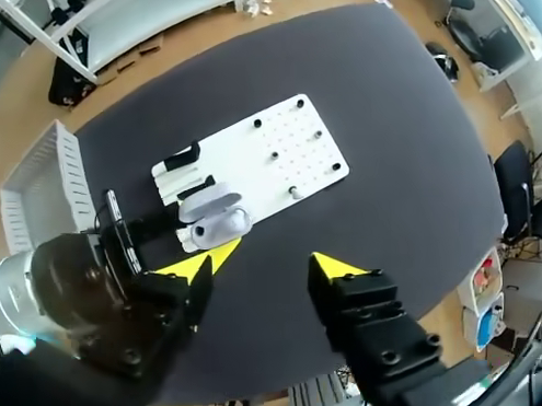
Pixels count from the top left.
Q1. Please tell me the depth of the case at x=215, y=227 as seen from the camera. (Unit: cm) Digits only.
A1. 16.8

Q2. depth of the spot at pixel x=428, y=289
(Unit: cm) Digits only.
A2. 36.0

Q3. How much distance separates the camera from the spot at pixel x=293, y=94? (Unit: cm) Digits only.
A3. 36.9

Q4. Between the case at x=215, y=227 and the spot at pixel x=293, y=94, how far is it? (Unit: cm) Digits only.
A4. 29.9

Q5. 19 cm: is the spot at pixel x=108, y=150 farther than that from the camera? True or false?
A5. true

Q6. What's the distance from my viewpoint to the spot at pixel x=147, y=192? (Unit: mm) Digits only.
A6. 362

